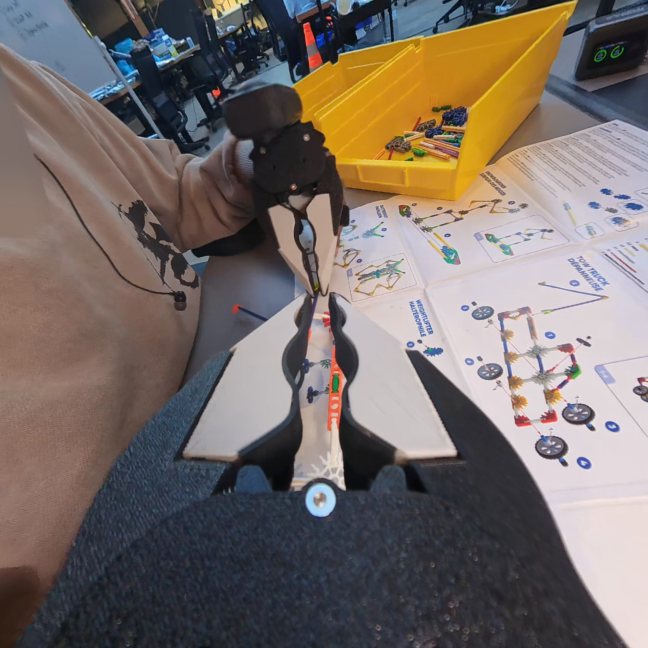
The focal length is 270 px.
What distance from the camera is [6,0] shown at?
1.861 m

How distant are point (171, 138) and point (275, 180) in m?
3.934

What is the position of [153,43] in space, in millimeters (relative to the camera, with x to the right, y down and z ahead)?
(-2366, -3886, 3770)

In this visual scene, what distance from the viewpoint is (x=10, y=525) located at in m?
0.167

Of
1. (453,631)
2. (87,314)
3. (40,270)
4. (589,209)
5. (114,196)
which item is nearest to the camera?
(453,631)

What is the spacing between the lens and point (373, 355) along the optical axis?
0.307 feet

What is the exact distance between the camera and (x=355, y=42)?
2102 mm

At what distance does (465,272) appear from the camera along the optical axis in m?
0.275

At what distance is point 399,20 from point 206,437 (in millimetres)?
6313

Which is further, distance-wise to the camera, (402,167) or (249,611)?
(402,167)

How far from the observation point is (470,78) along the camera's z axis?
45.2 cm

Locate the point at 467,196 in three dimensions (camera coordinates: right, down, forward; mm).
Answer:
(182, -162, 346)

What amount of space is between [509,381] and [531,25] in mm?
505

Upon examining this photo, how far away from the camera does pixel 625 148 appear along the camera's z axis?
0.305 m

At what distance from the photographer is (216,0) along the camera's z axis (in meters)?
4.737

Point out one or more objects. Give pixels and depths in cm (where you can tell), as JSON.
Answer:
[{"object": "model", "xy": [334, 396]}, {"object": "yellow bin", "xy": [438, 175], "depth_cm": 31.7}]

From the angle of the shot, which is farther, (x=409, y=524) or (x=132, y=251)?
(x=132, y=251)

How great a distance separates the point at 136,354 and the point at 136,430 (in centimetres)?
7.4
